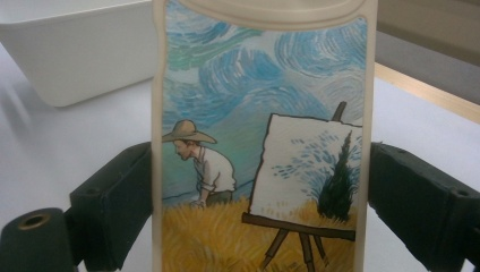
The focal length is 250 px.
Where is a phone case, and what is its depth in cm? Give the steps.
Location: (264, 81)
Opposite edges: (153, 136), (369, 136)
Apparent size = 369 − 153 = 216 px
Physical size ≈ 6.8 cm
Distance from the camera = focal length × physical size / apparent size = 250 × 6.8 / 216 = 7.9 cm
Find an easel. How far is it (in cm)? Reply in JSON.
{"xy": [285, 227], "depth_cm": 7.7}
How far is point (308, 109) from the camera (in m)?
0.076
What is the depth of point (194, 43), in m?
0.075
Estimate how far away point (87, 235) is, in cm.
5.7
